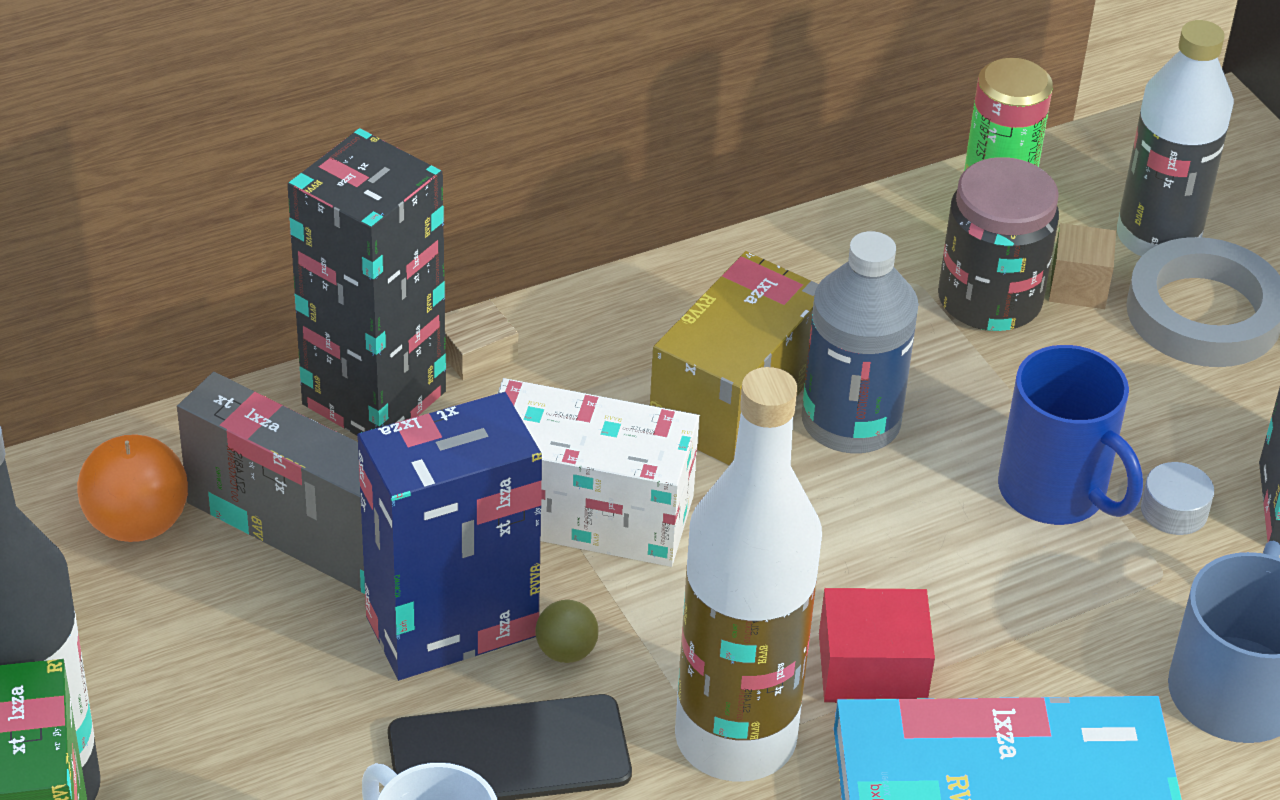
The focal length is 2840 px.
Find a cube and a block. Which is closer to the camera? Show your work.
Cube: at (1082, 266), depth ≈ 202.5 cm
Block: at (876, 644), depth ≈ 175.8 cm
Compare the depths: 175.8 < 202.5
Closer to the camera: block
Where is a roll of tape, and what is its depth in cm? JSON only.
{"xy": [1193, 334], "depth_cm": 199.8}
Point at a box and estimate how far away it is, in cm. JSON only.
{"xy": [274, 476], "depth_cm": 180.4}
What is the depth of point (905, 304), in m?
1.868
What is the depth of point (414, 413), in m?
1.940
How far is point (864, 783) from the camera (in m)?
1.700
